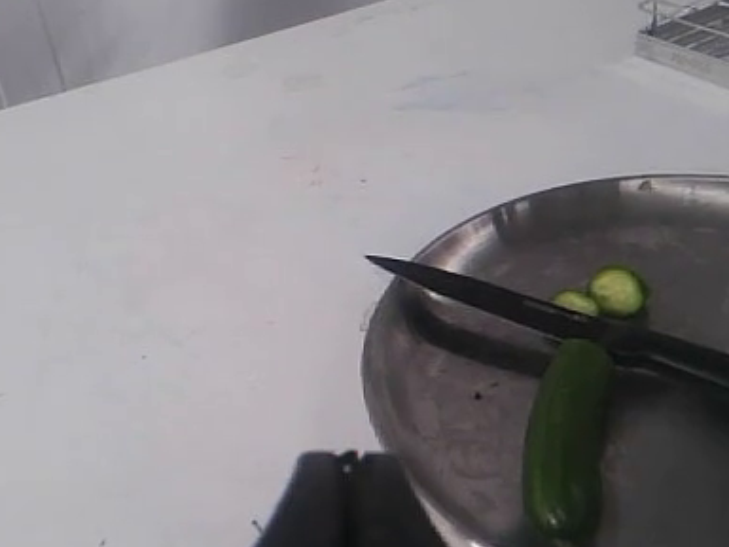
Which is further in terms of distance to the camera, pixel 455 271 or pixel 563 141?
pixel 563 141

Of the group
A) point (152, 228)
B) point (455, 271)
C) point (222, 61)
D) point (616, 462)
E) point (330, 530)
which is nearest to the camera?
point (330, 530)

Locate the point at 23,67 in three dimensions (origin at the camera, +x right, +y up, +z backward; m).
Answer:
(-0.278, 0.168, -0.755)

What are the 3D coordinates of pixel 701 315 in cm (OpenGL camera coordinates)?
(13.7, -1.7, -38.5)

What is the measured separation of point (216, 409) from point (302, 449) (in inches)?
1.82

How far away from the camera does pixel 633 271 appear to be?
1.357 feet

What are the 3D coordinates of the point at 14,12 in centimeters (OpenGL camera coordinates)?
(-27.6, 20.6, -73.1)

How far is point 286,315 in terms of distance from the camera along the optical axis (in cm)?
43.4

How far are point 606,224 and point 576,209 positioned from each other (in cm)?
1.7

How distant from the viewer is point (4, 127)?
0.693 m

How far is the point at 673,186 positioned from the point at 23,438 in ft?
1.043

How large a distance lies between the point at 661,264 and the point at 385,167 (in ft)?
0.631

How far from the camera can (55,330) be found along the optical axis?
0.447m

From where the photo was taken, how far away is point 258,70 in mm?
735

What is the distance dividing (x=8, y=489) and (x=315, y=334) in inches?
5.57

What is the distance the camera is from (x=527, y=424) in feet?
1.088

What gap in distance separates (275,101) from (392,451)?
39.5 centimetres

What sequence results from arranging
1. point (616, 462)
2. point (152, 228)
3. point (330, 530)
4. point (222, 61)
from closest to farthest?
point (330, 530) < point (616, 462) < point (152, 228) < point (222, 61)

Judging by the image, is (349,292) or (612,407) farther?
(349,292)

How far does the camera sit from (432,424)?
35.5 centimetres

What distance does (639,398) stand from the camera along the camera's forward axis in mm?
353

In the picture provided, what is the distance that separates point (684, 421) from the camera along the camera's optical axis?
1.124ft

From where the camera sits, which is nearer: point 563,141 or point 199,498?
point 199,498
